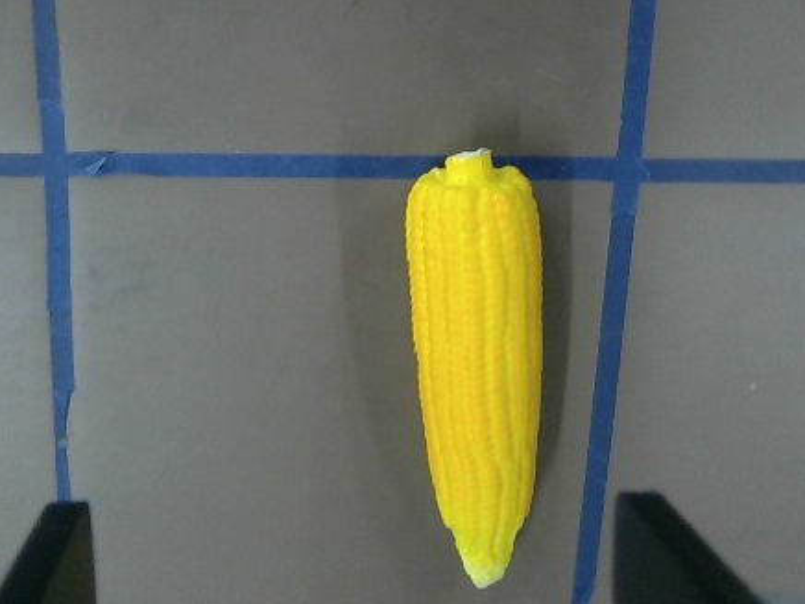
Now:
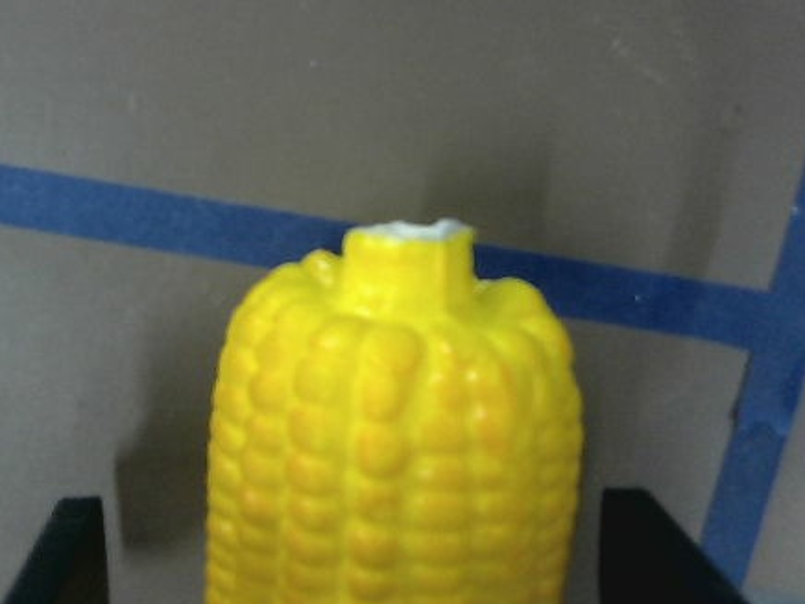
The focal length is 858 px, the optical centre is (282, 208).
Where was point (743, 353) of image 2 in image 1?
[611, 184]
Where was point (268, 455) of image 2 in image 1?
[432, 234]
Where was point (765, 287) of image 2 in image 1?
[614, 155]
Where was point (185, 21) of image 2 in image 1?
[368, 87]
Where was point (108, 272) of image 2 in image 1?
[349, 190]
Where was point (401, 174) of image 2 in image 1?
[460, 133]
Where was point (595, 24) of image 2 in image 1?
[528, 63]
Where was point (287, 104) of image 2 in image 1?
[411, 113]
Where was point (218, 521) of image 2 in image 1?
[415, 265]
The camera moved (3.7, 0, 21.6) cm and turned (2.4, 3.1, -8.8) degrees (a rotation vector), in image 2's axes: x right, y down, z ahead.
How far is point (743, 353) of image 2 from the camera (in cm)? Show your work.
Same point in image 1: (611, 184)
Lens distortion: small
Corrected for the turn = (611, 184) rotated by (-2.4, -3.1, 8.8) degrees = (556, 266)
Disparity in x = 556 - 743 = -187 px
Pixels from centre = 556 - 282 = 274 px
Depth = (focal length * move right - pixels from centre * move ahead) / disparity = (858 * 3.7 - 274 * 21.6) / (-187) = (3174.6 - 5918.4) / (-187) = -2743.8 / (-187) = 14.7 cm
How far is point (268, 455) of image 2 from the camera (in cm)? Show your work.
Same point in image 1: (432, 234)
Lens distortion: small
Corrected for the turn = (432, 234) rotated by (-2.4, -3.1, 8.8) degrees = (377, 289)
Disparity in y = 289 - 455 = -166 px
Pixels from centre = 289 - 208 = 81 px
Depth = (focal length * move down - pixels from centre * move ahead) / disparity = (858 * 0 - 81 * 21.6) / (-166) = (0 - 1749.6) / (-166) = -1749.6 / (-166) = 10.5 cm
